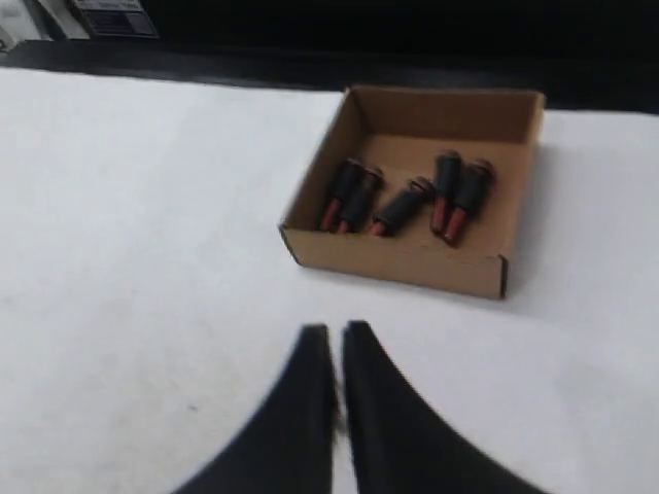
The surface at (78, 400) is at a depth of 357 mm.
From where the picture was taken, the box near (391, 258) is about 357 mm away.
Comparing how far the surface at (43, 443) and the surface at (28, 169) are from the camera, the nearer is the surface at (43, 443).
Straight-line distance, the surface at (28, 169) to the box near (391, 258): 442 mm.
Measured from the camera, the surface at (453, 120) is 442 mm away.
